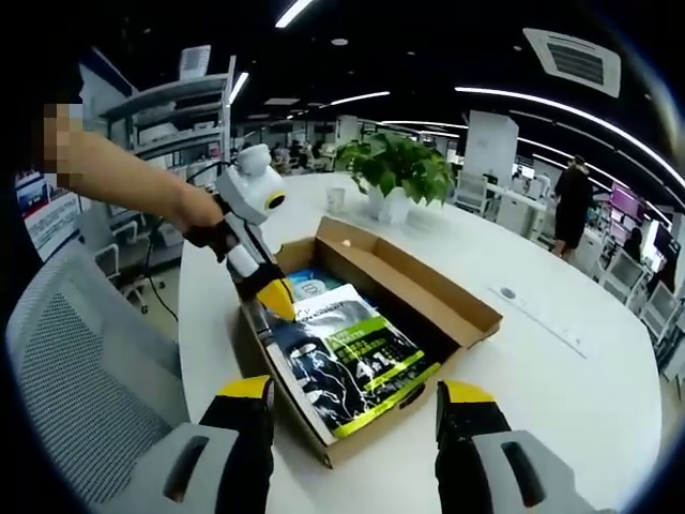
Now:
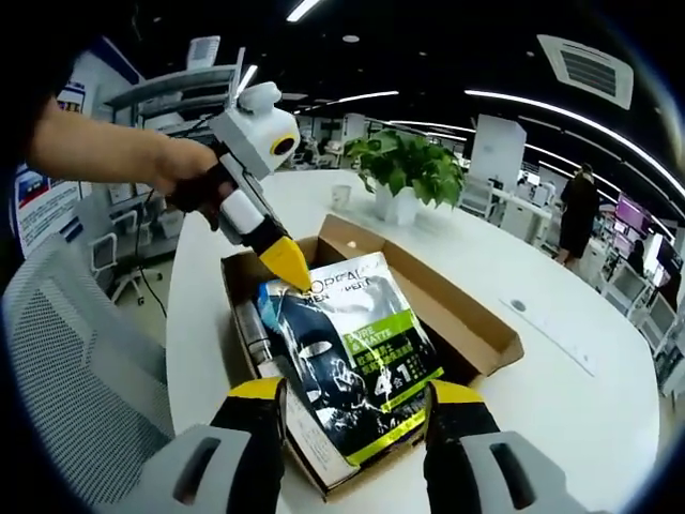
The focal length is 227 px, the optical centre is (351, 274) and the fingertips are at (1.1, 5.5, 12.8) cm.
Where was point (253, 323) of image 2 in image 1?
[259, 317]
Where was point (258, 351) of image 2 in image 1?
[265, 338]
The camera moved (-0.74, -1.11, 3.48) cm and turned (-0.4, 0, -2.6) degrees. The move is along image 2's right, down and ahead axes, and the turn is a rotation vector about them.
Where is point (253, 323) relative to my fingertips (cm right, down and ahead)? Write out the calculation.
Same point in image 1: (259, 317)
Lens distortion: too large to triangulate
Depth ~ 25.7 cm
Right of the camera ~ -12.2 cm
Down from the camera ~ 6.1 cm
From the fingertips = (right, down, depth) - fingertips = (-12.2, 6.1, 25.7) - (1.1, 5.5, 12.8) = (-13.3, 0.6, 12.9) cm
If I closed now, would that point be between the fingertips? no
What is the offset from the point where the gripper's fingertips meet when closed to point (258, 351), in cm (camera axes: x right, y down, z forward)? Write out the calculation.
Same point in image 1: (265, 338)
Lens distortion: too large to triangulate
Depth ~ 22.4 cm
Right of the camera ~ -10.2 cm
Down from the camera ~ 8.5 cm
From the fingertips = (right, down, depth) - fingertips = (-10.2, 8.5, 22.4) - (1.1, 5.5, 12.8) = (-11.3, 3.0, 9.6) cm
If I closed now, would that point be between the fingertips? no
